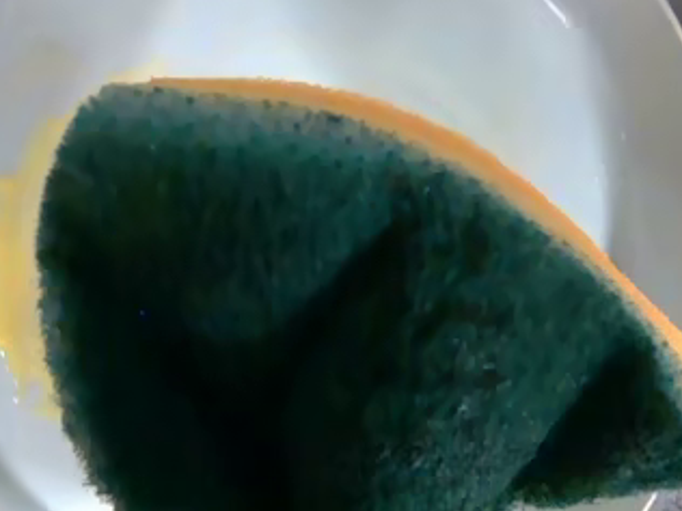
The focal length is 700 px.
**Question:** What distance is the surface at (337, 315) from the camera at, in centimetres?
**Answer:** 6.9 centimetres

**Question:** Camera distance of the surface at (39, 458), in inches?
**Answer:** 5.6 inches

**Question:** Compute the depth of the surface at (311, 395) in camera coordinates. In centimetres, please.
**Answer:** 7.1 centimetres

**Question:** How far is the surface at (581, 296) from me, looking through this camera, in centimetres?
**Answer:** 6.8 centimetres

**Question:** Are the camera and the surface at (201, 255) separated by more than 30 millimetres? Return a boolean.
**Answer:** True

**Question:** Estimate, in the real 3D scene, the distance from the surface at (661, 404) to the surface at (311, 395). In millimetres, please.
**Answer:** 35 millimetres

